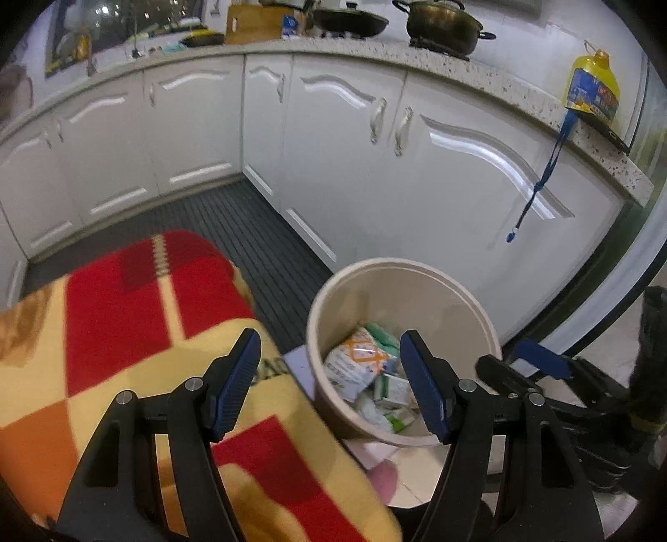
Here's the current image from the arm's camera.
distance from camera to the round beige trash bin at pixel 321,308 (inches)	11.9
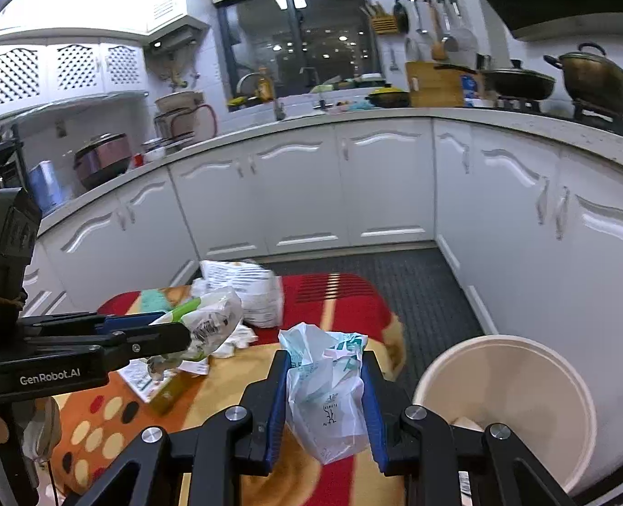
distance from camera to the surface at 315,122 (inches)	47.9
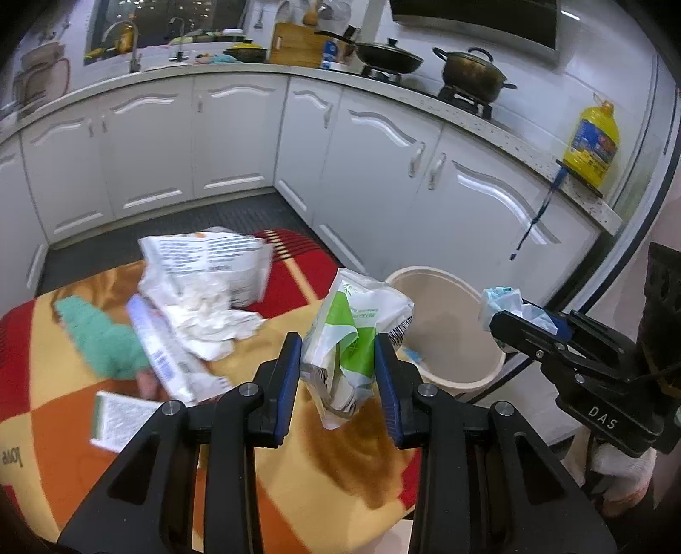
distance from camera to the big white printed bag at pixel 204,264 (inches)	8.7
